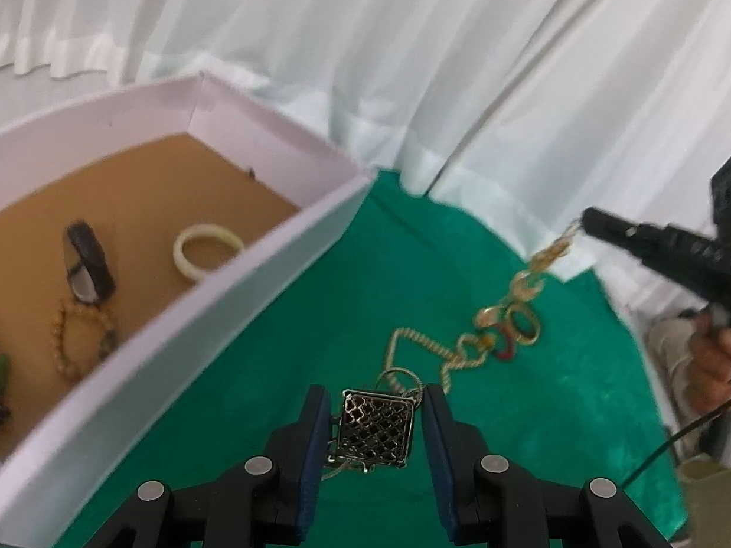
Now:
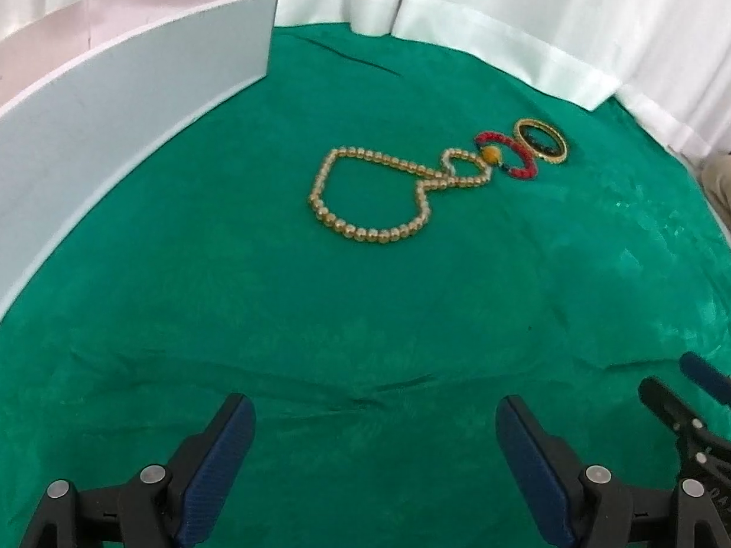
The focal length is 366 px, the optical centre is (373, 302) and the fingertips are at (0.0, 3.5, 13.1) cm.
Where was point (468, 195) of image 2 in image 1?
[469, 373]
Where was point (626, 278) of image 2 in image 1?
[558, 435]
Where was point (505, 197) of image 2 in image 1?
[491, 375]
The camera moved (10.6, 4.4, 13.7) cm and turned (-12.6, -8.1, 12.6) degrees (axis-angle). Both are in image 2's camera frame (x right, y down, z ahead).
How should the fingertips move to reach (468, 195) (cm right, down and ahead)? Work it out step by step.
In image 1: (469, 373)
Lens distortion: too large to triangulate
Estimated depth ≈ 26.5 cm
Right of the camera ≈ 7.2 cm
Down from the camera ≈ -8.2 cm
From the fingertips = (right, down, depth) - fingertips = (7.2, -8.2, 26.5) - (0.0, 3.5, 13.1) = (7.2, -11.7, 13.4) cm
Between the fingers? no
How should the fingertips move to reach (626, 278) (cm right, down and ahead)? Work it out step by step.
In image 1: (558, 435)
Lens distortion: too large to triangulate
Estimated depth ≈ 26.3 cm
Right of the camera ≈ 22.1 cm
Down from the camera ≈ -2.1 cm
From the fingertips = (right, down, depth) - fingertips = (22.1, -2.1, 26.3) - (0.0, 3.5, 13.1) = (22.1, -5.6, 13.2) cm
Between the fingers? no
